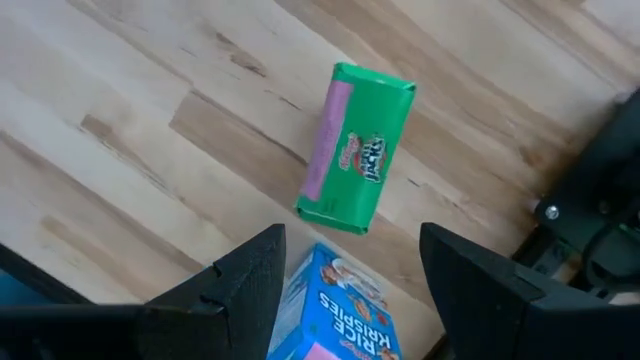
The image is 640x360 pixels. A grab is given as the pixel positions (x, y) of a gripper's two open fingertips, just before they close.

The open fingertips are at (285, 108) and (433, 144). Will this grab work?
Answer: Yes

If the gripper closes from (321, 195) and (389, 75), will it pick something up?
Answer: No

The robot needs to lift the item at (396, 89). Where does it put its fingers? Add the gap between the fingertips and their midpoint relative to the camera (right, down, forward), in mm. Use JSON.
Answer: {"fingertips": [[297, 134], [404, 164]], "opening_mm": 59, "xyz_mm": [14, -16, 173]}

